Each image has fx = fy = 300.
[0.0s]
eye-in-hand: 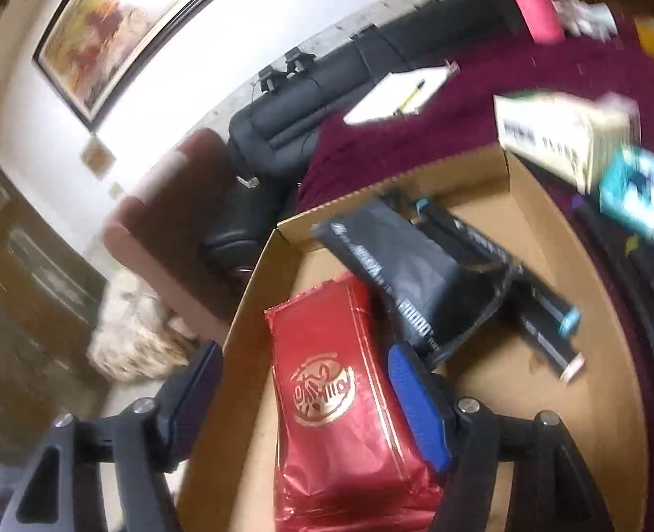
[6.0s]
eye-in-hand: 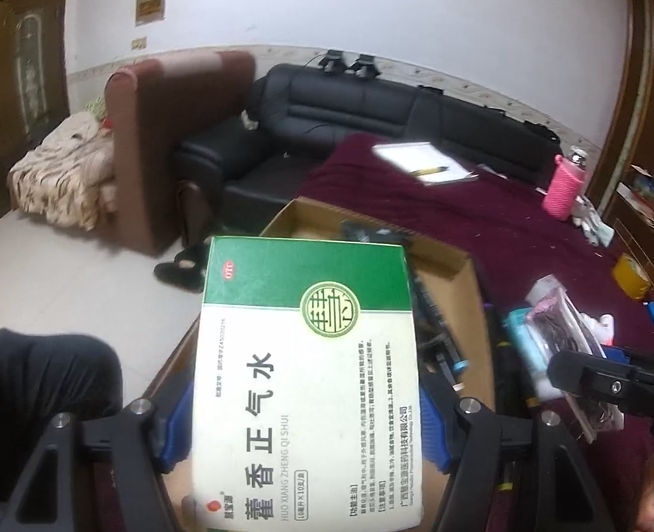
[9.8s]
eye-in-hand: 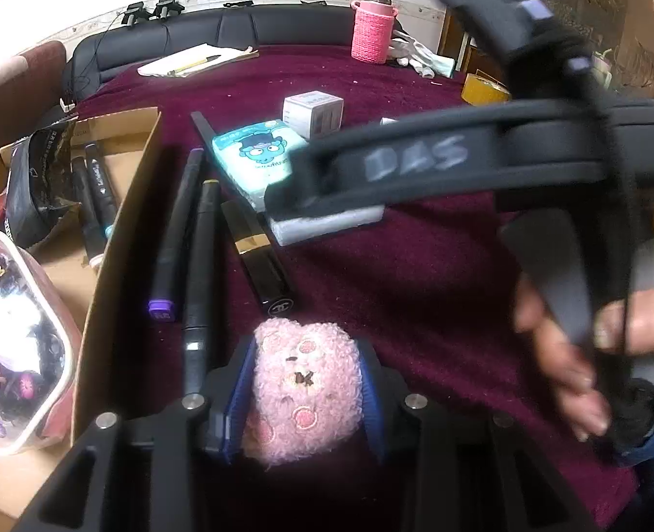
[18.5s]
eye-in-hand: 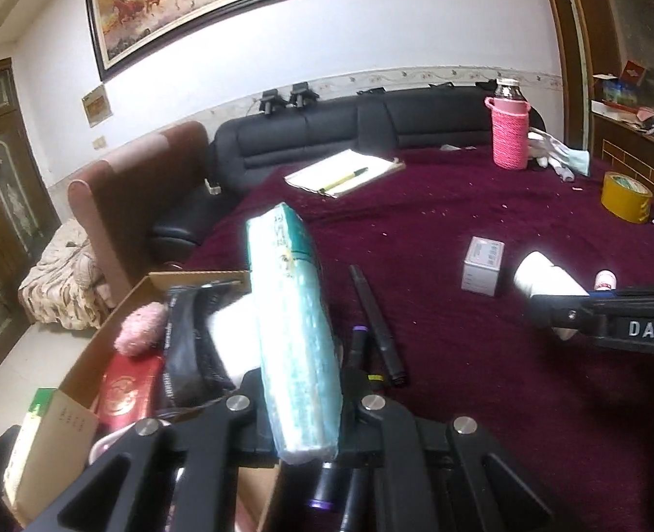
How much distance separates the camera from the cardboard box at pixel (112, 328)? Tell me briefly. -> 9.4 inches, roughly.
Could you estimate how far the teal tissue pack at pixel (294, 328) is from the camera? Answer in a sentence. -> It's about 3.4 inches away.
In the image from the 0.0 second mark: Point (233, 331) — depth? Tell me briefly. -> Looks like 7.2 inches.
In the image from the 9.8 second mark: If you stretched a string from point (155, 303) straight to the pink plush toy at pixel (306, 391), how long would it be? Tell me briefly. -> Roughly 3.2 inches.
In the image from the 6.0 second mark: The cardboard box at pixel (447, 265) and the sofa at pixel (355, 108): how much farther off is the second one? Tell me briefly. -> About 40.9 inches.
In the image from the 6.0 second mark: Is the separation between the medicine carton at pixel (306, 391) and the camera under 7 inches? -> yes
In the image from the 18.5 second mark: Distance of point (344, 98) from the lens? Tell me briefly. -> Roughly 55.3 inches.
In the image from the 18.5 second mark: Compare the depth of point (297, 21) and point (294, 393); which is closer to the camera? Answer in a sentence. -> Point (294, 393) is nearer.
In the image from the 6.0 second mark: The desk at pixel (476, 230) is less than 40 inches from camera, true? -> yes
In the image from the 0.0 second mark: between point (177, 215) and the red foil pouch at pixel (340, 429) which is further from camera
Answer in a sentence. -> Point (177, 215) is the farther one.
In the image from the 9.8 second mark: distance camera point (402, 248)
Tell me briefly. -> About 7.0 inches.
